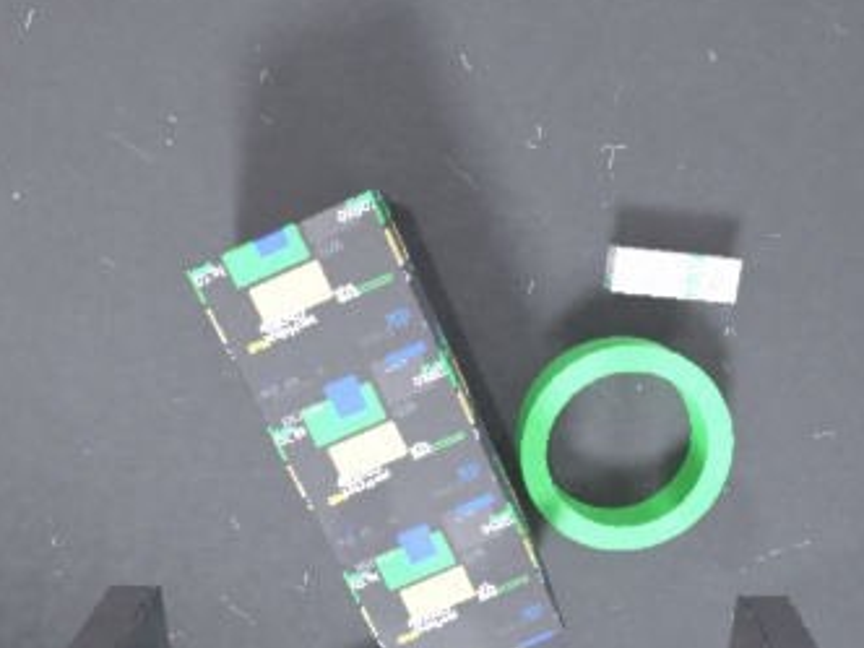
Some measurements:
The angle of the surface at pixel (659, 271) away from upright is 90 degrees.
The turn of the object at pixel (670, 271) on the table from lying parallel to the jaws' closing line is 5 degrees.
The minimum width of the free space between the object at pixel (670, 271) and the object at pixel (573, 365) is 2.2 cm.
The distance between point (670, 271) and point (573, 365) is 6.0 cm.
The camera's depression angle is 81 degrees.
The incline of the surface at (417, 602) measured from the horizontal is 0 degrees.
